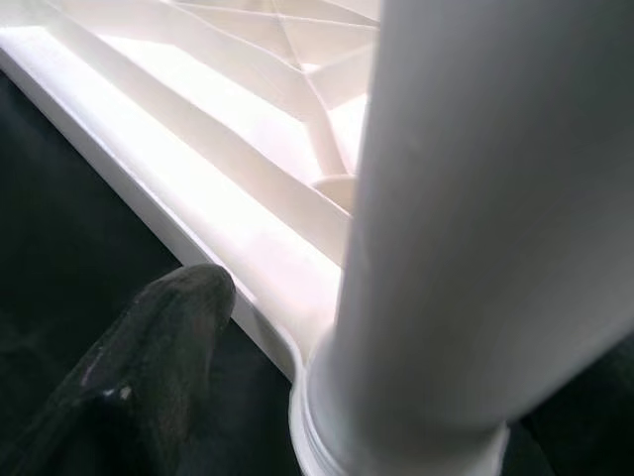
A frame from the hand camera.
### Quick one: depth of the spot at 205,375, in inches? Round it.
3

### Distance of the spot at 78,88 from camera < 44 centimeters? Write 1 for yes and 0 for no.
1

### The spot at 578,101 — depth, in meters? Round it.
0.10

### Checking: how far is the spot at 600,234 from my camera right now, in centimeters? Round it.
11

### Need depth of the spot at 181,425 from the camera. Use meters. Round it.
0.07

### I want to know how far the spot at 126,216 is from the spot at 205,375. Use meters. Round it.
0.13

